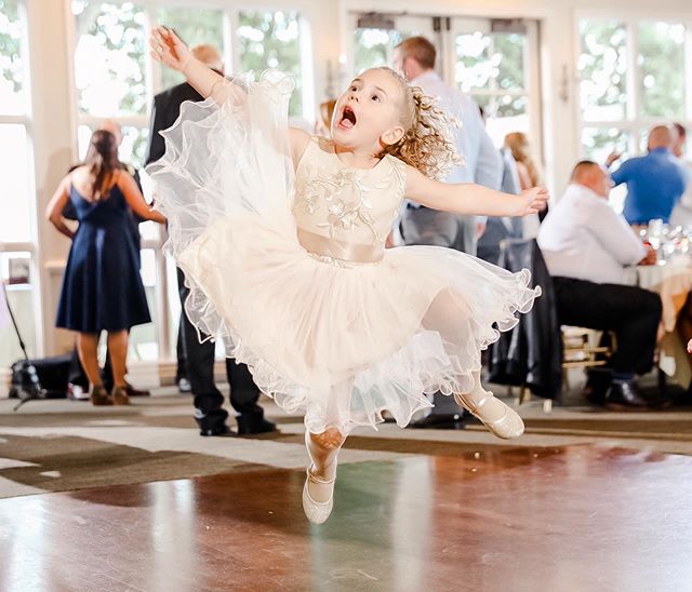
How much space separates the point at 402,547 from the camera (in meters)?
2.89

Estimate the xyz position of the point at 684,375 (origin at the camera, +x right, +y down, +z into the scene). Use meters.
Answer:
(1.69, 0.40, 6.09)

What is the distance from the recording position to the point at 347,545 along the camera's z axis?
294 cm

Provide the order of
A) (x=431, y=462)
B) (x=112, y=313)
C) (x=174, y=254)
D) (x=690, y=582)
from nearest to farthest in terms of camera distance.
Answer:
(x=690, y=582)
(x=174, y=254)
(x=431, y=462)
(x=112, y=313)

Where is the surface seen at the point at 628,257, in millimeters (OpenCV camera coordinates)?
(1408, -191, 6086)

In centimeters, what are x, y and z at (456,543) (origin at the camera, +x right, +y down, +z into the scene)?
(26, 59, 290)

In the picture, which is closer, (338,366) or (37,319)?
(338,366)

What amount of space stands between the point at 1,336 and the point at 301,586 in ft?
19.4

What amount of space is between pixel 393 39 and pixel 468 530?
259 inches

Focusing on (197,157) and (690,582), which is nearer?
(690,582)

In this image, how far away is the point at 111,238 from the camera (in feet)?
23.3

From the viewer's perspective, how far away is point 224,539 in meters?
3.05

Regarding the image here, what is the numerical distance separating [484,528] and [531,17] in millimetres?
7149

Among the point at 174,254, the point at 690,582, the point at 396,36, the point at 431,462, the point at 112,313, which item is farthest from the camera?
the point at 396,36

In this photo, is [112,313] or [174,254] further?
[112,313]

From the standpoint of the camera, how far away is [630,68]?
997 cm

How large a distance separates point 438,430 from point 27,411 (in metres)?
2.72

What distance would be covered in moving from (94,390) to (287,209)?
434cm

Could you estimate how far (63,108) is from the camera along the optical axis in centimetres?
812

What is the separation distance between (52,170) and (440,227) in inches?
148

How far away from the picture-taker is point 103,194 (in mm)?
6973

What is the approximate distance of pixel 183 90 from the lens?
4812 millimetres

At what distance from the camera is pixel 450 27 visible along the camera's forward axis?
930 cm
